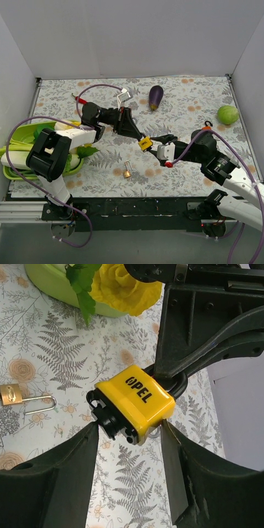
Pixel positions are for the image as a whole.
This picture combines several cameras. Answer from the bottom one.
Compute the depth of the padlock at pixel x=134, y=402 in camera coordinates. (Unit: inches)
Approximately 5.3 in
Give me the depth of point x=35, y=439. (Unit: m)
Approximately 0.320 m
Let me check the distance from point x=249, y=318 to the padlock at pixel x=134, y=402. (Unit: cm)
Approximately 11.4 cm
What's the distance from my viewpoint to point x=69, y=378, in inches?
Approximately 15.3 in
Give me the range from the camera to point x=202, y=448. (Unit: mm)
Approximately 97 mm
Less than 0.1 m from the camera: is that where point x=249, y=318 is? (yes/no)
No
